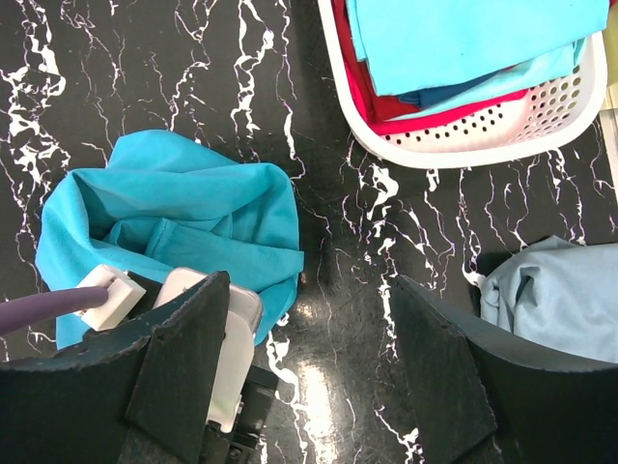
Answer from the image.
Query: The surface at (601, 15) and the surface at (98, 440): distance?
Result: 409mm
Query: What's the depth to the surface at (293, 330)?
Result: 379mm
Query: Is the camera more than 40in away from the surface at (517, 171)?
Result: No
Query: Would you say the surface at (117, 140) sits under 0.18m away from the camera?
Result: No
